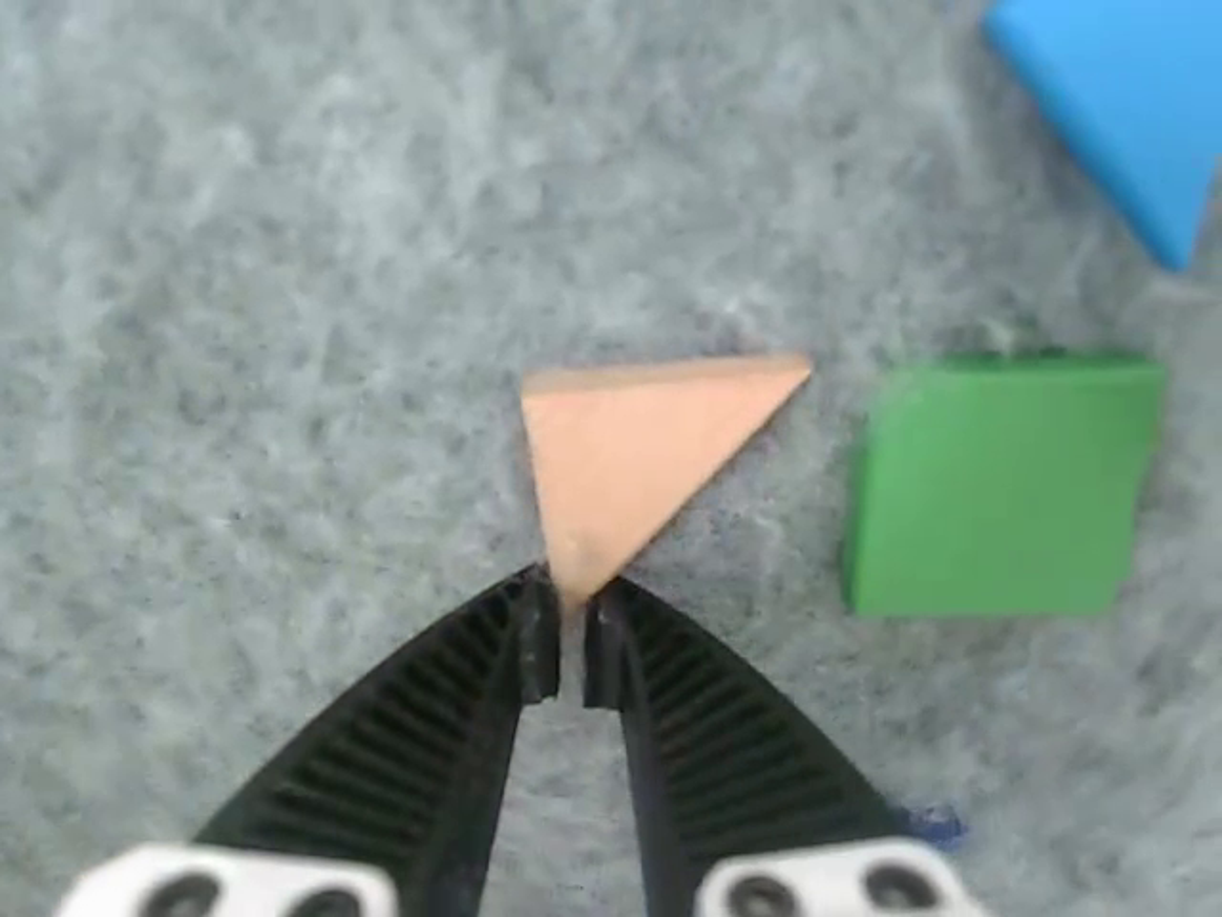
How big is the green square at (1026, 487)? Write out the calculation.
Real size ≈ 3.6 cm
Edges: (856, 487), (1140, 487)
Size in pixels = 1140 - 856 = 284 px
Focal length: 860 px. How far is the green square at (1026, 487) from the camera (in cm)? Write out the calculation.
Depth = focal length * real size / size in pixels = 860 * 3.6 / 284 = 10.9 cm
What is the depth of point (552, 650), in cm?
11.3
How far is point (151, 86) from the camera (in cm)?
9.4
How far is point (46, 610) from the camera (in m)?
0.121
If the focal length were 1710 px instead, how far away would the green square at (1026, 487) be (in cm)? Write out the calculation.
Depth = focal length * real size / size in pixels = 1710 * 3.6 / 284 = 21.7 cm
